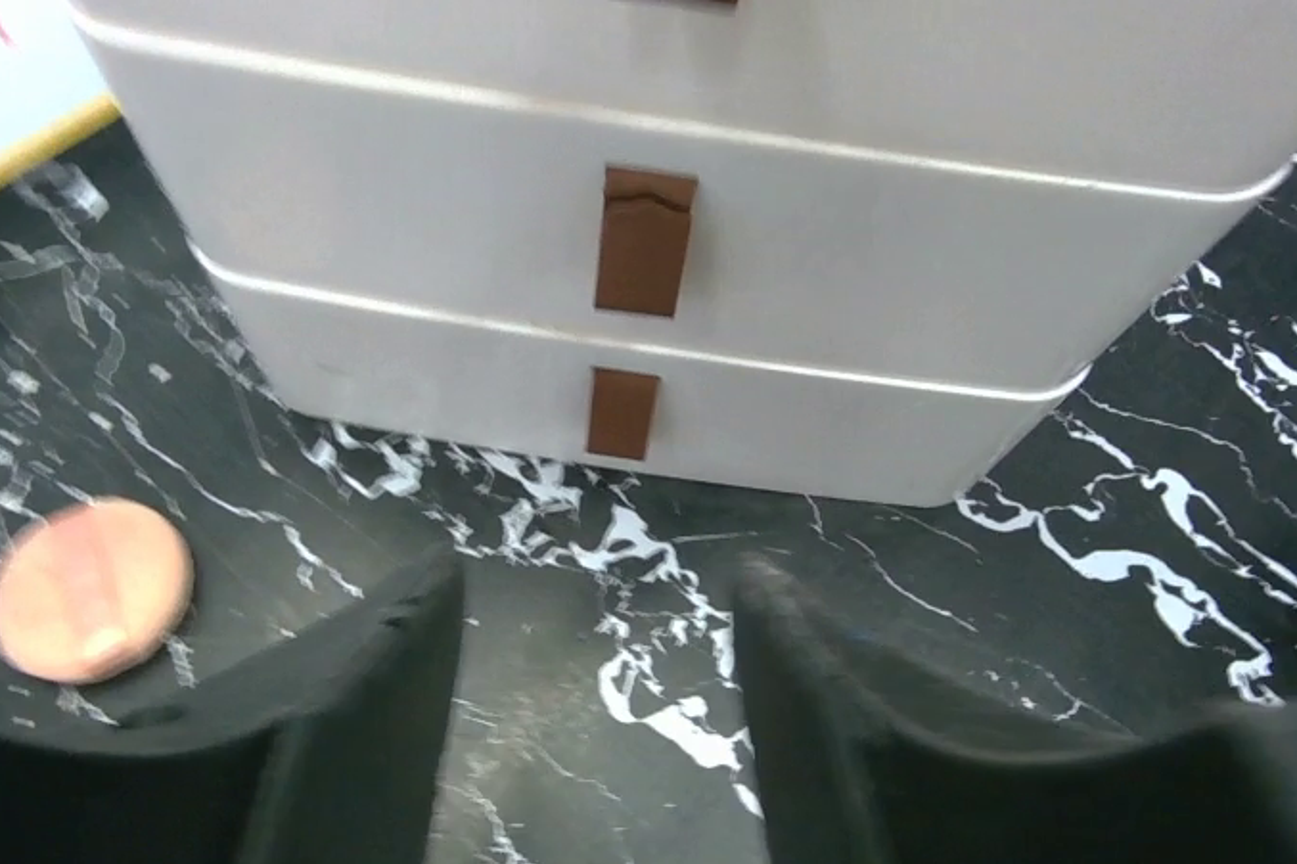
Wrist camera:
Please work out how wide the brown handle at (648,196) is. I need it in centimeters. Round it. Something like 2 centimetres.
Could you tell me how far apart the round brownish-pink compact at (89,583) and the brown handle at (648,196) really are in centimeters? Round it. Close to 21 centimetres.
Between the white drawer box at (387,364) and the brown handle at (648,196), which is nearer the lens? It looks like the brown handle is nearer.
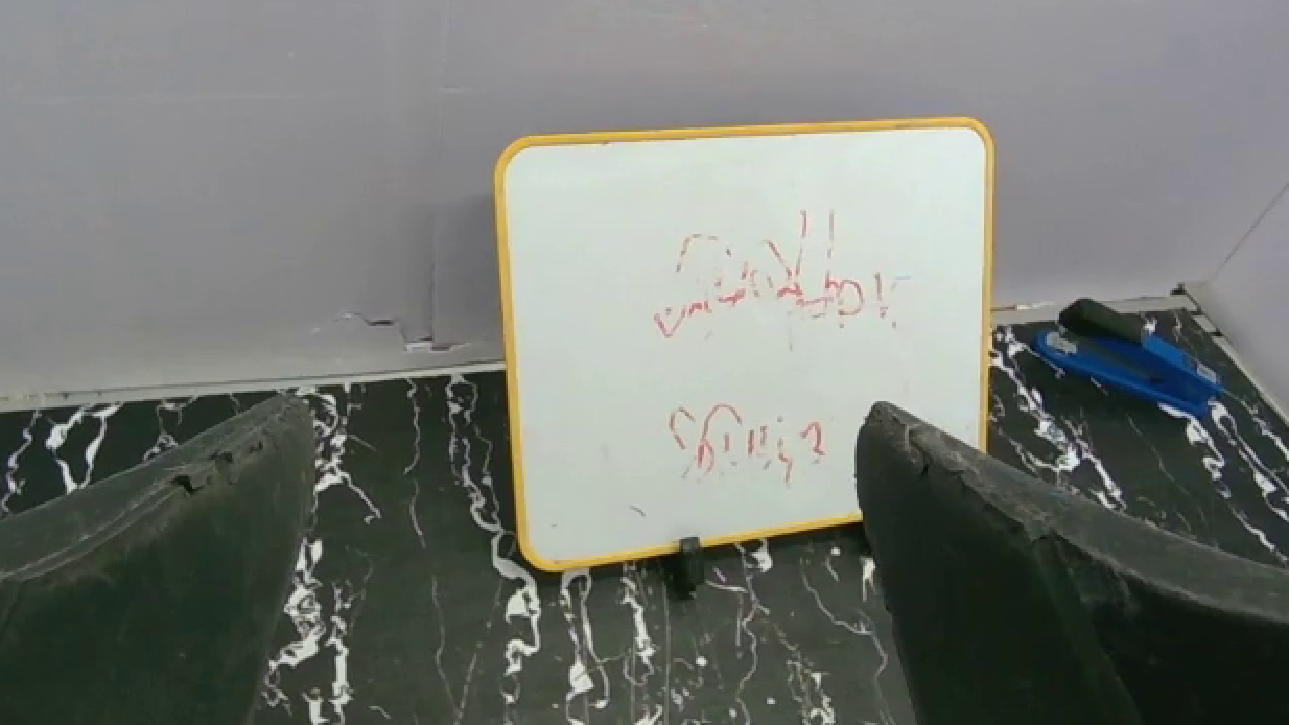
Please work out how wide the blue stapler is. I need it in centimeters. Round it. Something like 6 centimetres.
